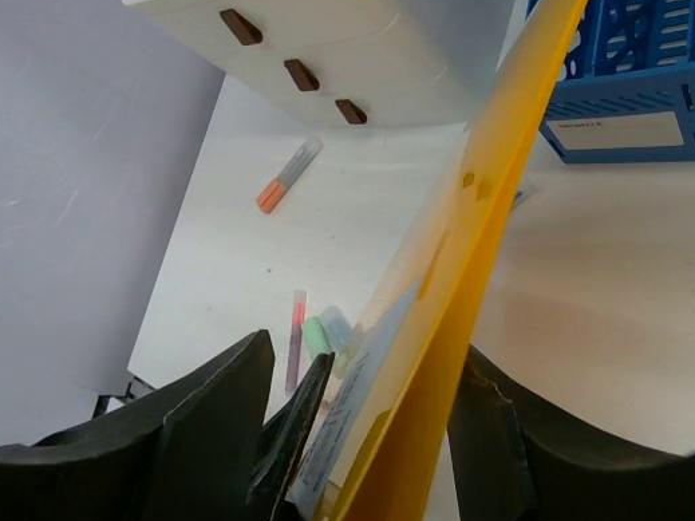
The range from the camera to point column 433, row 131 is 56 cm.
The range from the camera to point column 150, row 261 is 86 cm.
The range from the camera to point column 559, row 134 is 40 cm.
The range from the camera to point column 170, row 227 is 87 cm.
